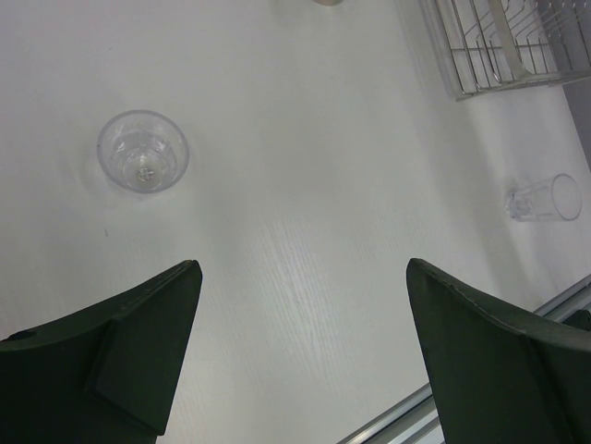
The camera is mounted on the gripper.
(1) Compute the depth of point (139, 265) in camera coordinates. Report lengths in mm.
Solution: Approximately 318 millimetres.
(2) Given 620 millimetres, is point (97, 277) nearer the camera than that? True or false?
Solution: True.
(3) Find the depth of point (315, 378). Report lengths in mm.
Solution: Approximately 369 millimetres.
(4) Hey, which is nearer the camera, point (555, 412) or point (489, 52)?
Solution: Point (555, 412).
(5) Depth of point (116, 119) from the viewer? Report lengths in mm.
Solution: Approximately 263 millimetres.
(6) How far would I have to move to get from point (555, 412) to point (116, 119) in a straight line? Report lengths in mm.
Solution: Approximately 290 millimetres.
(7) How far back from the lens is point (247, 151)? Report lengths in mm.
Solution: Approximately 373 millimetres.
